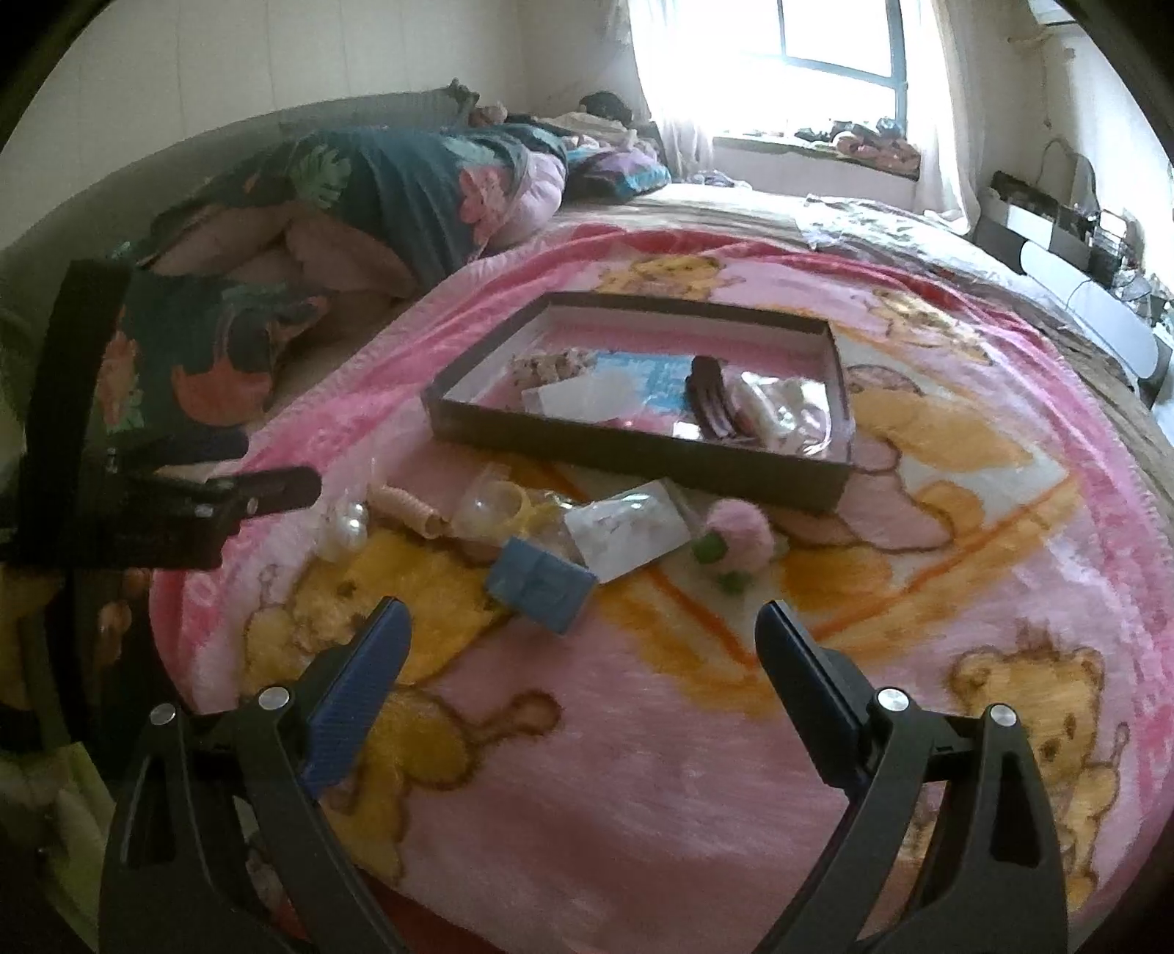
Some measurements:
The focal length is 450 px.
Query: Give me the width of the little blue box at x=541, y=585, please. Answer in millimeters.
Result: 30
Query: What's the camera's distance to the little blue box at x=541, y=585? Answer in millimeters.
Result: 192
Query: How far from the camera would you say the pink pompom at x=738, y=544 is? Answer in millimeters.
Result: 202
